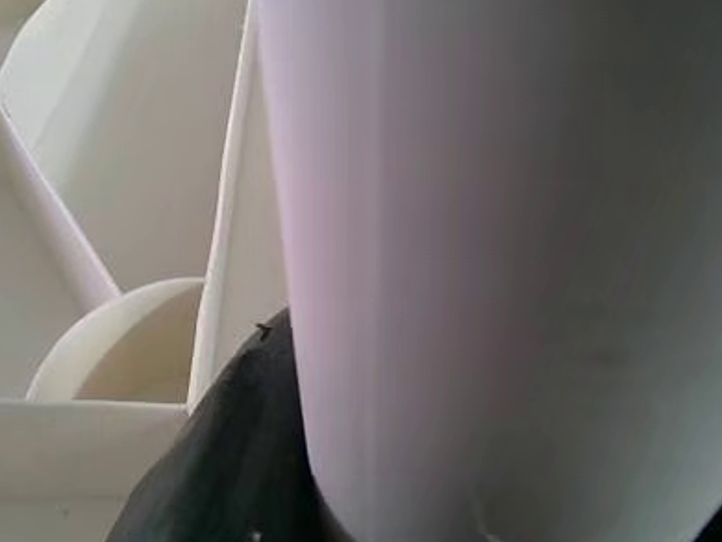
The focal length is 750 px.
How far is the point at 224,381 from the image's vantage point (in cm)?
7.0

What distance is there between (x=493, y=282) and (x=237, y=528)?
2.8cm

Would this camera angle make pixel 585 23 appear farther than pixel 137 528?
No

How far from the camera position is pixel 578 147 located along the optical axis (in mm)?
45

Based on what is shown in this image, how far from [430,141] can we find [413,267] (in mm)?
10

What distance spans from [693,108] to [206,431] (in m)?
0.046

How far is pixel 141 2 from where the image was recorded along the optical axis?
0.311 meters

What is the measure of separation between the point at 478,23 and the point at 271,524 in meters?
0.041

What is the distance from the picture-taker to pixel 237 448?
6.4cm

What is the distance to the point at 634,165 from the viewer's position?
0.149ft

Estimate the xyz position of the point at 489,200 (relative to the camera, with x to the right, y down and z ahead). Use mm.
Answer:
(8, -5, 49)

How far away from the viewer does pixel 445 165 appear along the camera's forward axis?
0.160 ft

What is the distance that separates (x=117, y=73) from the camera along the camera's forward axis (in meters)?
0.271

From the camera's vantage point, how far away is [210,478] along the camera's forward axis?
62 mm

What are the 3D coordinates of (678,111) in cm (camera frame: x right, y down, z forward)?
(1.9, -0.9, 4.3)

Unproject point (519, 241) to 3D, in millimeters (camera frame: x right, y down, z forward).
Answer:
(11, -2, 50)

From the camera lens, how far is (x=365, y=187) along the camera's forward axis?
2.10 inches

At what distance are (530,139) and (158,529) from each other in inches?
1.63
